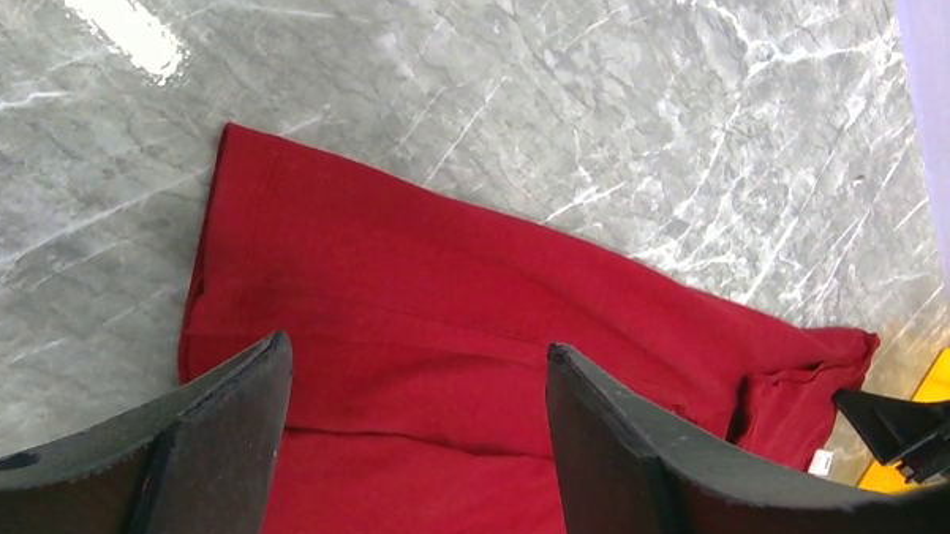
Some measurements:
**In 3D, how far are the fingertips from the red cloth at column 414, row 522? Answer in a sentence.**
Distance is 9.2 inches.

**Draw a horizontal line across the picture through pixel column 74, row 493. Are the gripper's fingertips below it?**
No.

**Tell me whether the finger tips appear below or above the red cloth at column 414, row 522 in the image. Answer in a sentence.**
The finger tips appear above the red cloth at column 414, row 522 in the image.

